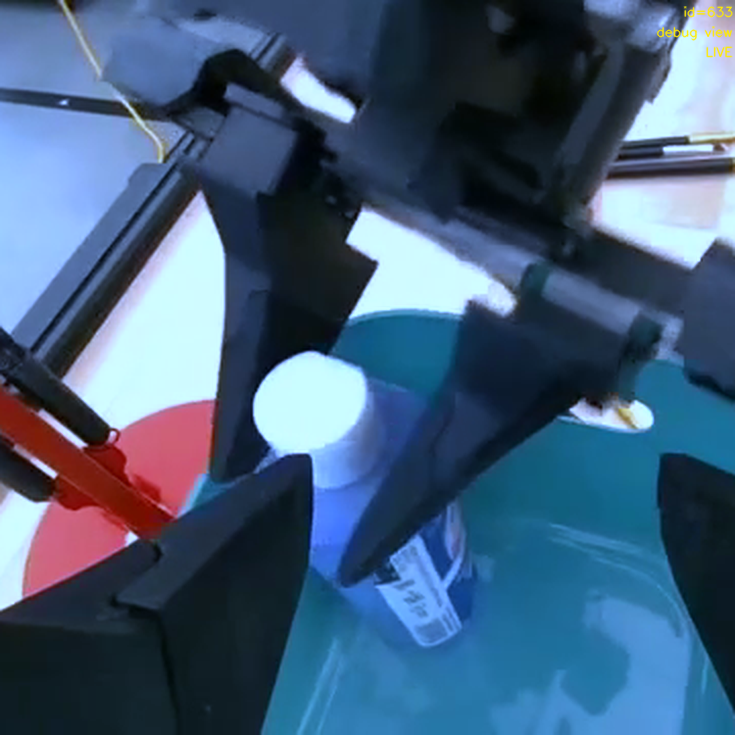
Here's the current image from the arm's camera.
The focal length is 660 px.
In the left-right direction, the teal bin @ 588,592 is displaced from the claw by 2 in right.
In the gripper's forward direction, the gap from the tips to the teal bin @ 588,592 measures 5 in.
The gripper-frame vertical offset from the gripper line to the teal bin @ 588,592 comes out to 5 in down.
